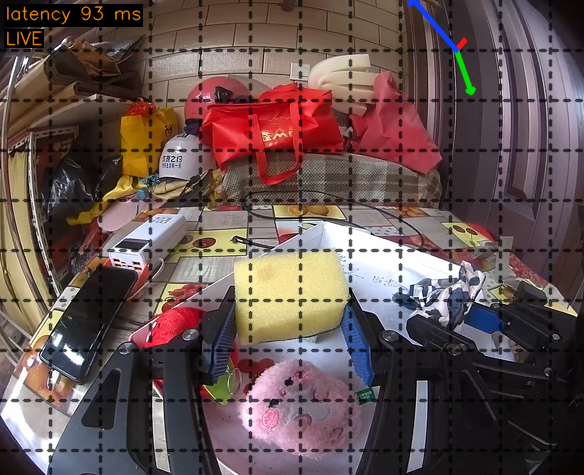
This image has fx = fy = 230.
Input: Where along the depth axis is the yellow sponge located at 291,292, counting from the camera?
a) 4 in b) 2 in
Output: a) 4 in
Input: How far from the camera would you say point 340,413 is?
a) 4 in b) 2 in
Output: a) 4 in
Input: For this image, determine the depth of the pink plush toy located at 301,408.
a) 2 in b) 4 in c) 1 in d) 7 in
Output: b) 4 in
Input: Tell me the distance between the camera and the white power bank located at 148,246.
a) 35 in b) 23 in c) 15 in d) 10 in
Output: d) 10 in
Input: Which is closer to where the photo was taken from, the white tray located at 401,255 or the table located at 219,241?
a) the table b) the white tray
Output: b) the white tray
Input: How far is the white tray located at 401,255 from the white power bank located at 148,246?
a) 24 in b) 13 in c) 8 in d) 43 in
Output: b) 13 in
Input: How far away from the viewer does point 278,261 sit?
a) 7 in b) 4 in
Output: b) 4 in
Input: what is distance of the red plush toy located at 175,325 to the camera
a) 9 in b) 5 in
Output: b) 5 in
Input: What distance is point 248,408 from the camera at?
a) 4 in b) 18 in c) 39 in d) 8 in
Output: a) 4 in
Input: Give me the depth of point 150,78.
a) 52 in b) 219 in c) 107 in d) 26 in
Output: d) 26 in
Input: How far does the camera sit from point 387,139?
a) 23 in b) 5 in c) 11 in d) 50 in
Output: a) 23 in
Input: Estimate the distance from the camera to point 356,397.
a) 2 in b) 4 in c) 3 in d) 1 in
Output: b) 4 in
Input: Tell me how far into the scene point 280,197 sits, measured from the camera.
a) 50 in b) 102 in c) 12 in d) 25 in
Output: d) 25 in
